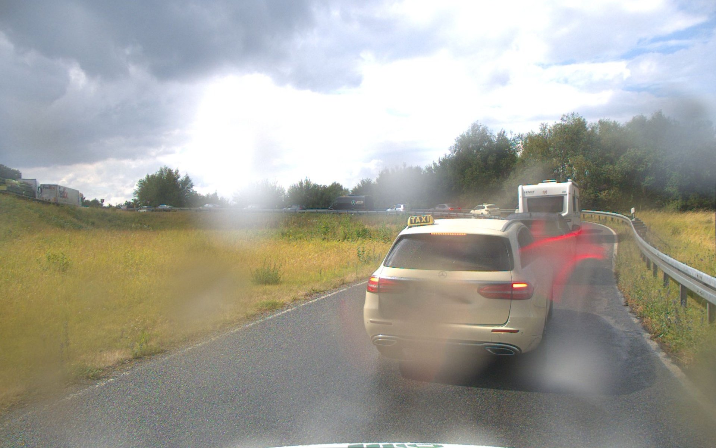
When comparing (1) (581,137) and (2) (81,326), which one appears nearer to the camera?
(2) (81,326)

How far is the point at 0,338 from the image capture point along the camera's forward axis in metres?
8.34

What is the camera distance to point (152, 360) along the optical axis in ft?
21.8

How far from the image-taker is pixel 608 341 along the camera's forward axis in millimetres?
7365

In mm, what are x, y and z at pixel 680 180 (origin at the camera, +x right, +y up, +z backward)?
(31703, 3795, -60343)

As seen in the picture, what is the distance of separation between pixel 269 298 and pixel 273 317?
239cm

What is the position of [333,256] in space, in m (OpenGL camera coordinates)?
(-1.18, -1.34, -23.28)

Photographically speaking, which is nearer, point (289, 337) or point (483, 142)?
point (289, 337)

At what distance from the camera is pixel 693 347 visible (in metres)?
6.62

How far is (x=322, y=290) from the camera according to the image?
1226cm

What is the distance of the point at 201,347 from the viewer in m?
7.16

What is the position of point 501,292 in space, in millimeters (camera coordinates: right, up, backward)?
(1228, -615, -5393)

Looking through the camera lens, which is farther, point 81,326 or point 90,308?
point 90,308

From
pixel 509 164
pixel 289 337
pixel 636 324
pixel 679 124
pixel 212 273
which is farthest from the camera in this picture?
pixel 509 164

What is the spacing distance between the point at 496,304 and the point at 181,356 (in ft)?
11.7

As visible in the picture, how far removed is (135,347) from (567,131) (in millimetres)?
72706

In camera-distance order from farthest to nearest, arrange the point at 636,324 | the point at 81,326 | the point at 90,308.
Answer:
the point at 90,308, the point at 81,326, the point at 636,324

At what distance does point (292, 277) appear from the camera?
1627 centimetres

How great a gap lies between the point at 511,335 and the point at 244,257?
15482mm

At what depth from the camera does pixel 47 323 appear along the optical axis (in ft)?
31.0

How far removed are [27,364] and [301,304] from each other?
14.9 ft

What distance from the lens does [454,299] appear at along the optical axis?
557 cm

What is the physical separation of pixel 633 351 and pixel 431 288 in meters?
2.83
